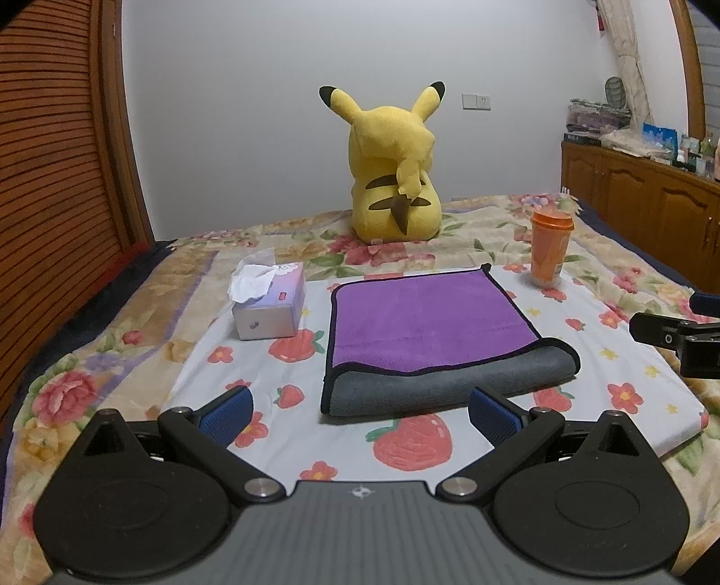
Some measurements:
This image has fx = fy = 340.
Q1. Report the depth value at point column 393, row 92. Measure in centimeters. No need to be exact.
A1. Approximately 149 centimeters.

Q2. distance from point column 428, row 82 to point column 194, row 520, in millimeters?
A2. Approximately 1931 millimeters.

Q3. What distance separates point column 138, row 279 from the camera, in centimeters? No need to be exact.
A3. Approximately 69 centimeters.

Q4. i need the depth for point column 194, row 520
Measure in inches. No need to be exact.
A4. Approximately 2 inches.

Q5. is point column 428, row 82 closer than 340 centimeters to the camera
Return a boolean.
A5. True

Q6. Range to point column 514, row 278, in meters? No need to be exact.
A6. Approximately 0.59 meters.

